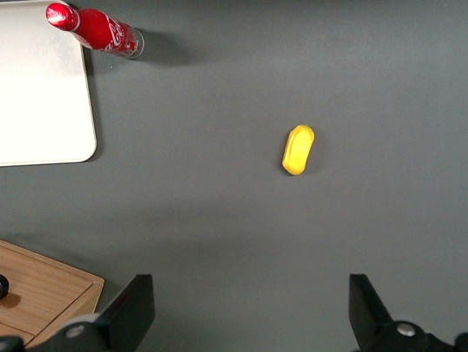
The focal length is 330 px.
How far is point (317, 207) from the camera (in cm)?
60.1
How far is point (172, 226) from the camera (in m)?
0.608
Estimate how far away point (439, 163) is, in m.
0.586
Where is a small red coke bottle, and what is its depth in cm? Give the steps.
Position in the image: (100, 32)
Edge pixels: (86, 46), (102, 13)
Size in pixels = sqrt((102 - 86)^2 + (46 - 13)^2) = 37 px
Real size ≈ 4.8 cm
Depth = focal length * real size / size in pixels = 330 * 4.8 / 37 = 42.8 cm
